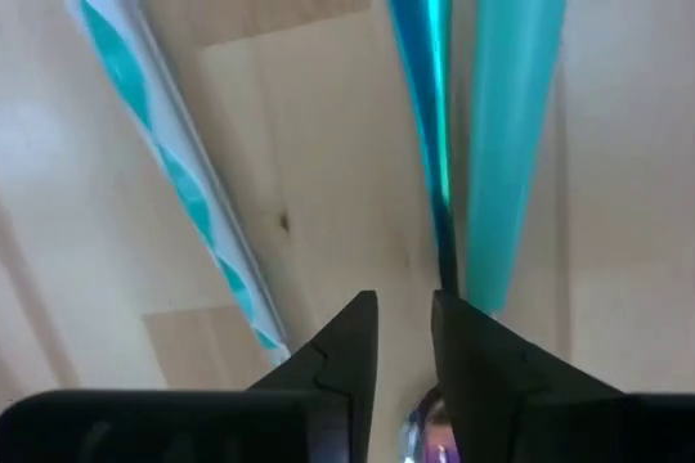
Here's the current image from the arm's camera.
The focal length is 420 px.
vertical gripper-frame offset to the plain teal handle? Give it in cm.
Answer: up 6.7 cm
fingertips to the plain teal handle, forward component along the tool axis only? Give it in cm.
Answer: around 0.7 cm
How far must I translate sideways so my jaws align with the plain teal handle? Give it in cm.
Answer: right 2.4 cm
